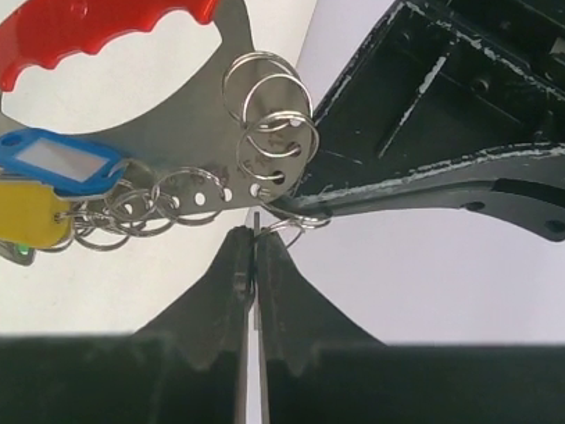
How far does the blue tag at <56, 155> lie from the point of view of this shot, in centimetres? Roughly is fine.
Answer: 15 cm
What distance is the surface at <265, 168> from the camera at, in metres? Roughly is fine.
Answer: 0.15 m
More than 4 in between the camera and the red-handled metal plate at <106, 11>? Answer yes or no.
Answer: yes
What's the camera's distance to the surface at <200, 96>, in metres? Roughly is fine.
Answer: 0.15 m
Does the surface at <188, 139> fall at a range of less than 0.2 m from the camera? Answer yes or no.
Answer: yes
